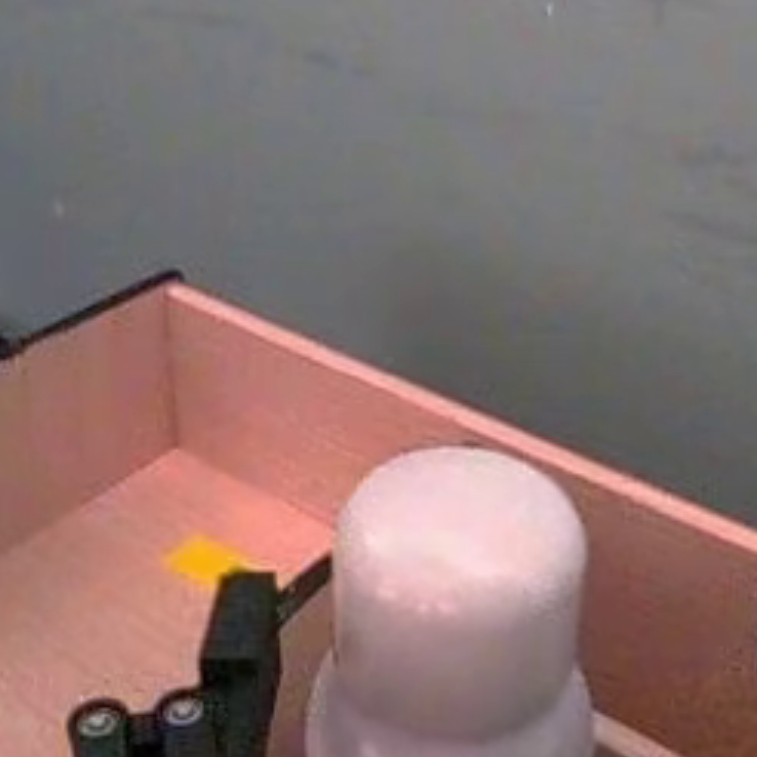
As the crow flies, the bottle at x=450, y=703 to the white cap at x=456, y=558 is 2 cm.
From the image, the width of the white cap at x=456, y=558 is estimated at 3 cm.
